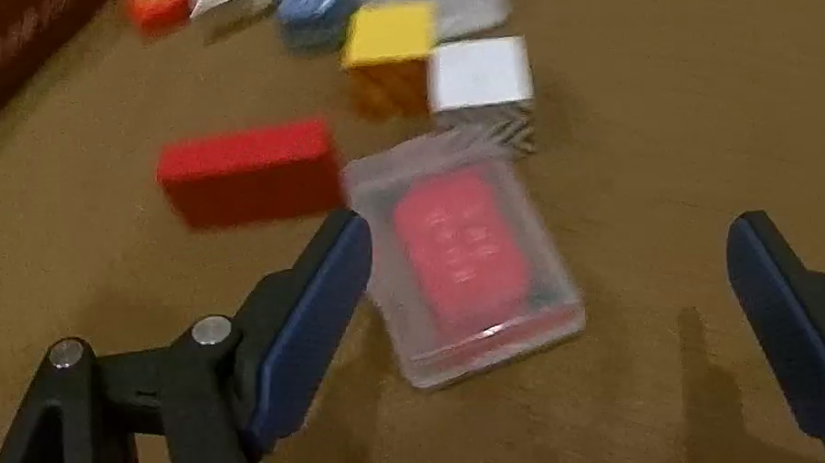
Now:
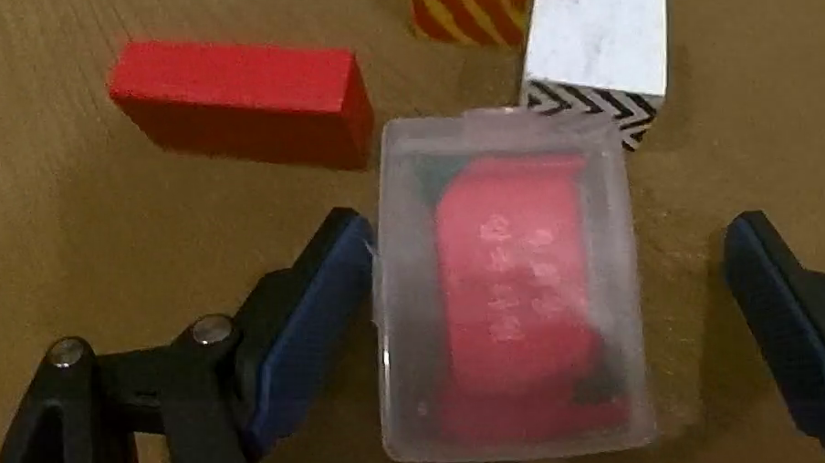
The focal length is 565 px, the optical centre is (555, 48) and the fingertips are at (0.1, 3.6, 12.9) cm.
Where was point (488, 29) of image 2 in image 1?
[411, 98]
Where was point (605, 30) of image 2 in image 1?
[484, 70]
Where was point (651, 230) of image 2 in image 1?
[552, 199]
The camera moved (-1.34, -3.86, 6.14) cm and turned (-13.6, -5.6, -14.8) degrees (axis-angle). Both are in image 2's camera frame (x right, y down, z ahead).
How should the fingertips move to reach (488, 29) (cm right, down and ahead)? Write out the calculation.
In image 1: (411, 98)
Lens distortion: small
Corrected for the turn = (411, 98) rotated by (13.6, 5.6, 14.8) degrees = (476, -67)
Parallax in y = -67 − 29 = -96 px
Pixels from centre = -67 − 48 = -115 px
Depth = (focal length × move down − pixels from centre × move ahead) / parallax = (565 × (-3.86) − (-115) × 6.14) / (-96) = (-2180.9 − (-706.1)) / (-96) = -1474.8 / (-96) = 15.4 cm
Right of the camera = (x − centre x) × depth / focal length = (488 − 555) × 15.4 / 565 = -1.8 cm
Down from the camera = (y − centre y) × depth / focal length = (29 − 48) × 15.4 / 565 = -0.5 cm
Offset = (right, down, depth) − fingertips = (-1.8, -0.5, 15.4) − (0.1, 3.6, 12.9) = (-1.9, -4.1, 2.5) cm
Between the fingers? no
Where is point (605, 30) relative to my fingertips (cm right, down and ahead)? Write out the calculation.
In image 1: (484, 70)
Lens distortion: small
Corrected for the turn = (484, 70) rotated by (13.6, 5.6, 14.8) degrees = (552, -76)
Parallax in y = -76 − 30 = -106 px
Pixels from centre = -76 − 48 = -124 px
Depth = (focal length × move down − pixels from centre × move ahead) / parallax = (565 × (-3.86) − (-124) × 6.14) / (-106) = (-2180.9 − (-761.36)) / (-106) = -1419.54 / (-106) = 13.4 cm
Right of the camera = (x − centre x) × depth / focal length = (605 − 555) × 13.4 / 565 = 1.2 cm
Down from the camera = (y − centre y) × depth / focal length = (30 − 48) × 13.4 / 565 = -0.4 cm
Offset = (right, down, depth) − fingertips = (1.2, -0.4, 13.4) − (0.1, 3.6, 12.9) = (1.1, -4.0, 0.5) cm
Between the fingers? no
